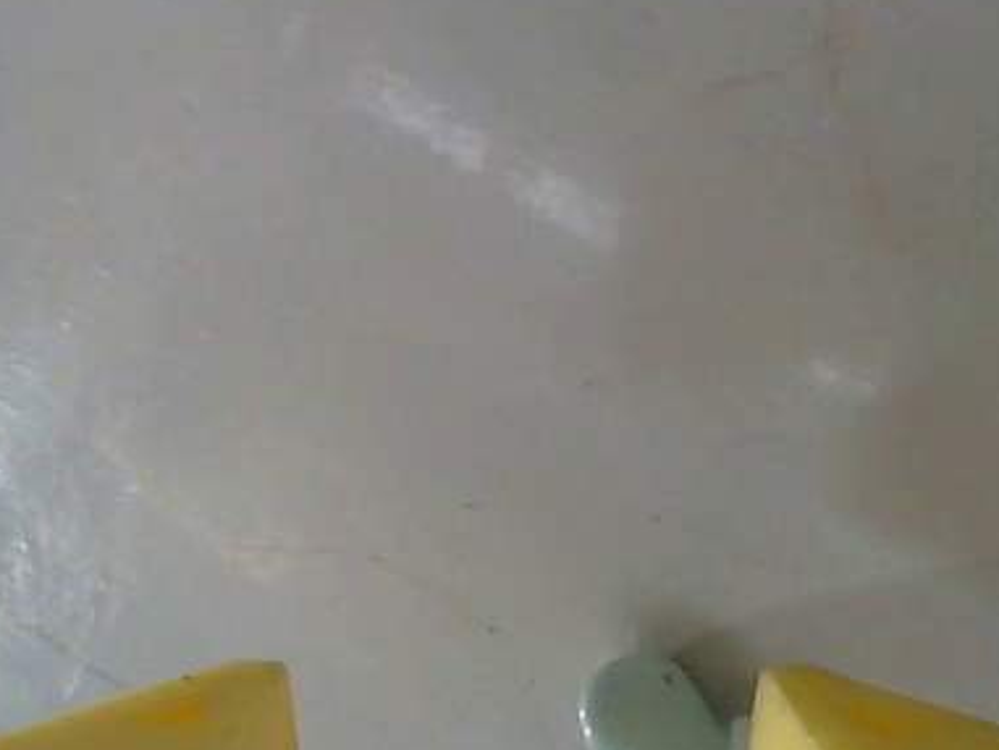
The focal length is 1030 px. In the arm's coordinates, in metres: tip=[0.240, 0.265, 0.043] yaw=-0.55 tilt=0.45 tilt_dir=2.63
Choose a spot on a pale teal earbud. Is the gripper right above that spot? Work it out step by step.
Pale teal earbud: at (659, 743)
Spot straight below the gripper: (637, 528)
Gap right in the picture ≈ 0.008 m
Gap up in the picture ≈ -0.022 m
Picture right, in the arm's axes = (cos(yaw), sin(yaw)) = (cos(-0.55), sin(-0.55)) = (0.853, -0.523)
Picture up, in the arm's axes = (-sin(yaw), cos(yaw)) = (0.523, 0.853)
Move = gap right · picture right + gap up · picture up = 0.008 · (0.853, -0.523) + (-0.022) · (0.523, 0.853) = (-0.005, -0.023) m
New position = tip + move = (0.240, 0.265) + (-0.005, -0.023) = (0.235, 0.242) m
Length of the move = √((-0.005)² + (-0.023)²) = 0.024 m
Lined up (within 0.02 m)? 0.024 ≥ 0.02, so no
